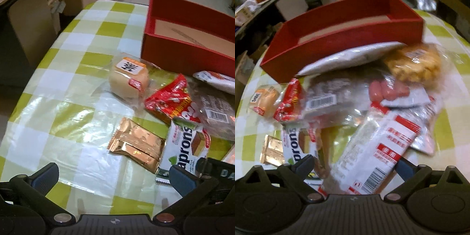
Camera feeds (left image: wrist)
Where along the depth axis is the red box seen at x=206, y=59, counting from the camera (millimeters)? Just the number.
243
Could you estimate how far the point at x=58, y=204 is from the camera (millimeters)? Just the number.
196
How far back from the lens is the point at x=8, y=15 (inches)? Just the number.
7.8
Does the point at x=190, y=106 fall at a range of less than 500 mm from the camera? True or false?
True.
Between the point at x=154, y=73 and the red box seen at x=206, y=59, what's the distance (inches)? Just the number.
3.6
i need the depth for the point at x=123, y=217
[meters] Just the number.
0.059
